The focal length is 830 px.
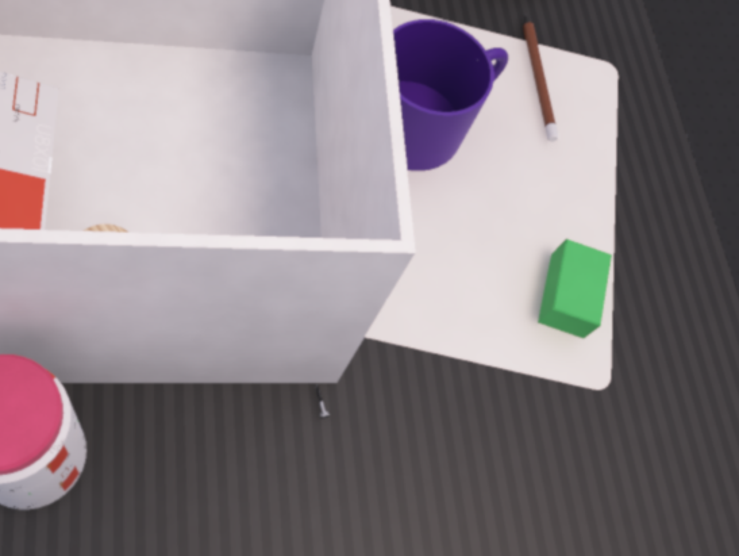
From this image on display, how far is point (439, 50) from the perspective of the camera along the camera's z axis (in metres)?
0.69

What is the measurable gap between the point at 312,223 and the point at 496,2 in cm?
31.0

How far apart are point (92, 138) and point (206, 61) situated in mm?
120

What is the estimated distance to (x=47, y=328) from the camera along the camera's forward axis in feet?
1.52

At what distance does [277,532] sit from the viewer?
55.2 cm

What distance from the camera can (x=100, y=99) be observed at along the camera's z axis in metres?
0.65

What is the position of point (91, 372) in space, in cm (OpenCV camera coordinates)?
(-18.6, 6.3, 54.4)

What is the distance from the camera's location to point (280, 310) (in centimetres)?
46.4

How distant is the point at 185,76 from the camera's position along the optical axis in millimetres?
679

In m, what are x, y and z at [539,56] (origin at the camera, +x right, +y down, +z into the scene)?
(0.155, -0.202, 0.761)

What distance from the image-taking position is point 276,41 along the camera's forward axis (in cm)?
69.4

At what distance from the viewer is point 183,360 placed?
533 mm

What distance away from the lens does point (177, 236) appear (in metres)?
0.38

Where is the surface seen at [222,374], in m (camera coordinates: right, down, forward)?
(-0.102, 0.066, 0.565)
